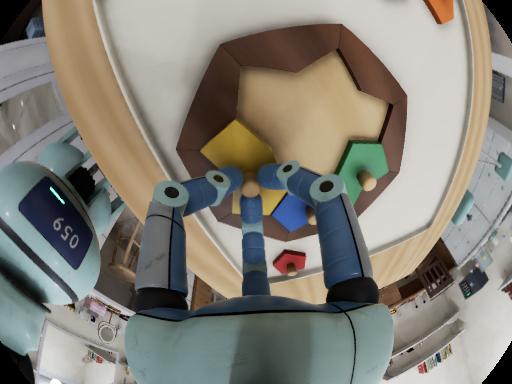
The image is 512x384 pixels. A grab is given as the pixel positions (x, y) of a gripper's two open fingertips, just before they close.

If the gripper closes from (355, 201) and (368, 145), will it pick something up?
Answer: Yes

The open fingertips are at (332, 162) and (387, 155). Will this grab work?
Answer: No

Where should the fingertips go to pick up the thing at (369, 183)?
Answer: [[348, 189], [376, 161]]

